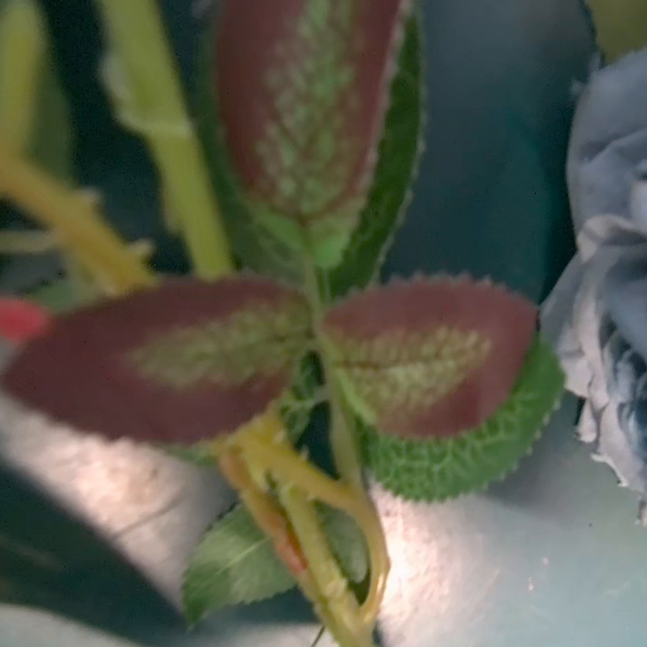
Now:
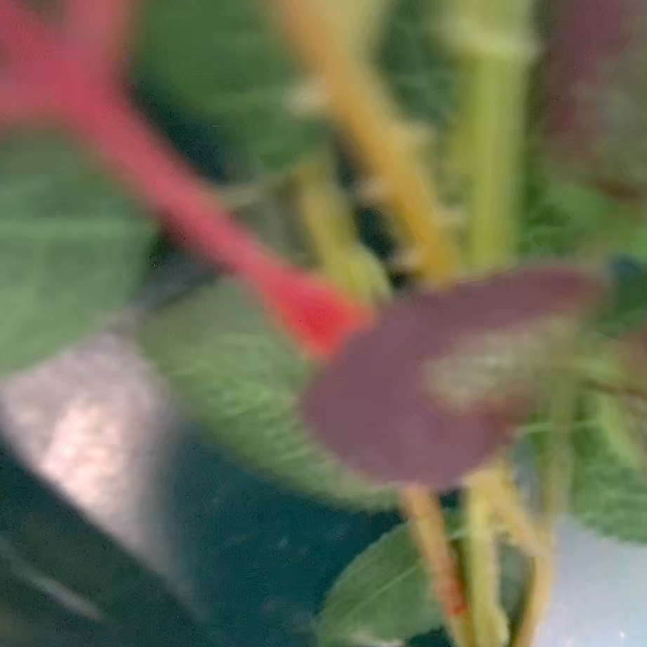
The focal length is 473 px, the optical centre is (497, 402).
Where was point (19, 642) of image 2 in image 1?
[12, 600]
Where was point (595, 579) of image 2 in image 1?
[507, 512]
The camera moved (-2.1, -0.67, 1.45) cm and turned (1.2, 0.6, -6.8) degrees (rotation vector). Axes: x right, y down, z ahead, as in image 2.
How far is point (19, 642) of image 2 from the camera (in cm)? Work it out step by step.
Match in image 1: (12, 600)
Lens distortion: small, but non-square pixels can throw off triangulation
Depth by eye ≈ 5.9 cm
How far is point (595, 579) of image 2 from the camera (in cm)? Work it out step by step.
Match in image 1: (507, 512)
Lens distortion: small, but non-square pixels can throw off triangulation
Depth by eye ≈ 9.2 cm
